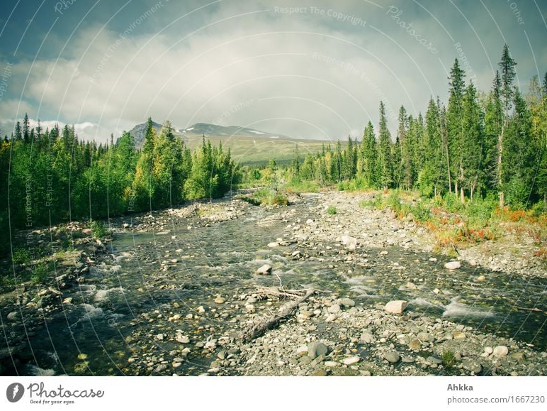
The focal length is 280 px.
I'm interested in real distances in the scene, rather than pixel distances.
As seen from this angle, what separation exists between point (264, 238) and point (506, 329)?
14.0m

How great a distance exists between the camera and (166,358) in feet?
21.0

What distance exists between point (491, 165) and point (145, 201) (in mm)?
37315

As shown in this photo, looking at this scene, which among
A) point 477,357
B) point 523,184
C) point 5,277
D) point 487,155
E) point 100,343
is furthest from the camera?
point 487,155

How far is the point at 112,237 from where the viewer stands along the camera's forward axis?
20.7 meters

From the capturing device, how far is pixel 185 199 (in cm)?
4467

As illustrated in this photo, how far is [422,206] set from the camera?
71.3 feet

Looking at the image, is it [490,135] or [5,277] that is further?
[490,135]

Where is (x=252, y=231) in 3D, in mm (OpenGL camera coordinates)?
(-1630, -2054, -22215)

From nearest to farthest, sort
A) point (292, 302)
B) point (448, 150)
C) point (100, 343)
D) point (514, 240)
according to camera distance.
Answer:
1. point (100, 343)
2. point (292, 302)
3. point (514, 240)
4. point (448, 150)

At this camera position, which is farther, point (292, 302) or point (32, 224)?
point (32, 224)

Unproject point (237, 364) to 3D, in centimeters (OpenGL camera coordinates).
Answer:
(-77, -340, -610)

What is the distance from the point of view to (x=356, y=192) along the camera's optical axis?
178 ft

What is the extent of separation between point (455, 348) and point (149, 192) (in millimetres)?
34656

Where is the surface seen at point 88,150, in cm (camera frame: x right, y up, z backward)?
(-4345, 1293, -6714)

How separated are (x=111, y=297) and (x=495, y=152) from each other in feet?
104

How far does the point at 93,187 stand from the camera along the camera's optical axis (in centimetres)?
2893

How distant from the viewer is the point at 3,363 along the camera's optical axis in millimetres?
6344

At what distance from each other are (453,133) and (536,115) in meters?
14.6

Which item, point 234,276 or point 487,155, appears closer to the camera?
point 234,276

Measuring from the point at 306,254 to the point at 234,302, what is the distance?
6.50 m

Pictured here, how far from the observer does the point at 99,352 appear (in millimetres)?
6846

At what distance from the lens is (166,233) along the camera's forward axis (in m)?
22.3
